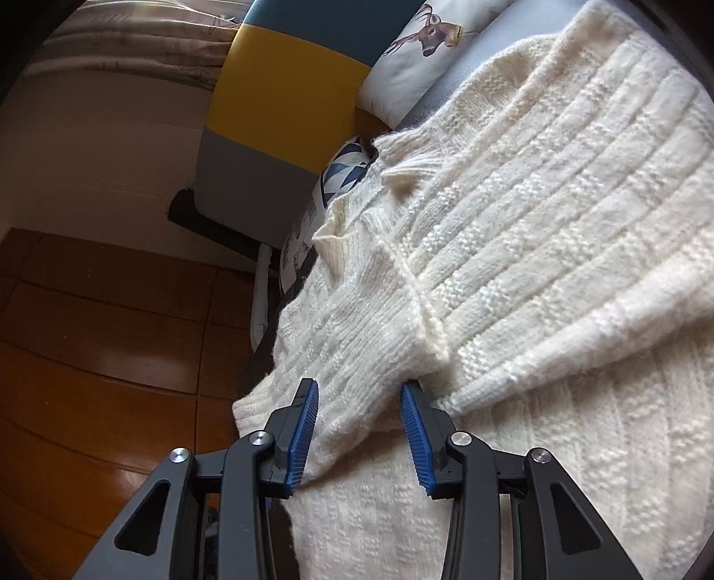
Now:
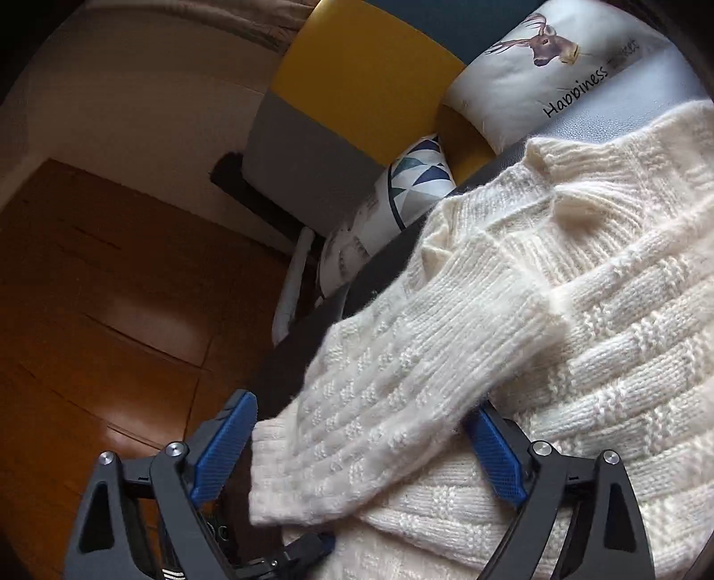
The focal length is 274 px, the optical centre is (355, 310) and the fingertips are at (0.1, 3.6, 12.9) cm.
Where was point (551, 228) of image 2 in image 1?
[390, 199]
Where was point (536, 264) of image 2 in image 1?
[379, 225]
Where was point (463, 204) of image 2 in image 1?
[349, 199]
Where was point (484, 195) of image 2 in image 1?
[360, 188]
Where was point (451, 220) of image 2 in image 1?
[342, 212]
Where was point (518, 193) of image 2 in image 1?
[378, 181]
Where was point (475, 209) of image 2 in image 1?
[355, 200]
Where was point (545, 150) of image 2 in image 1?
[382, 147]
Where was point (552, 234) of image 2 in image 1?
[390, 203]
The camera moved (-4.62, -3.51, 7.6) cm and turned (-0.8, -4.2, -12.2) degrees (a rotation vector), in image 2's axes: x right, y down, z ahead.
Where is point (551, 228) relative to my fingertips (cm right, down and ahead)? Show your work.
Same point in image 1: (390, 199)
Lens distortion: too large to triangulate
Depth: about 11.6 cm
Right of the camera: about 10.6 cm
Down from the camera: about -4.5 cm
Offset = (right, down, depth) - fingertips = (10.6, -4.5, 11.6) - (0.1, 3.6, 12.9) = (10.5, -8.1, -1.3) cm
Between the fingers? no
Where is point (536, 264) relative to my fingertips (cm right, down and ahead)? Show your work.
Same point in image 1: (379, 225)
Lens distortion: too large to triangulate
Depth: about 11.4 cm
Right of the camera: about 9.1 cm
Down from the camera: about -2.3 cm
Offset = (right, down, depth) - fingertips = (9.1, -2.3, 11.4) - (0.1, 3.6, 12.9) = (9.0, -5.9, -1.5) cm
Between the fingers? no
